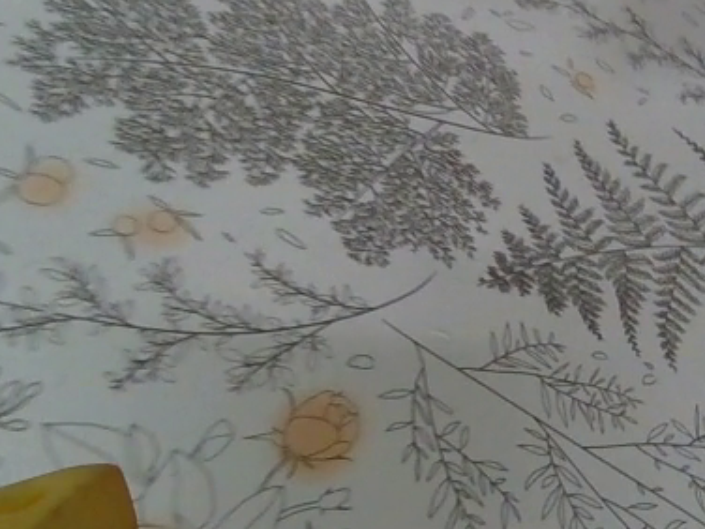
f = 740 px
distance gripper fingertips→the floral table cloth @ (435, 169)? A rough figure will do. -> 15 cm.
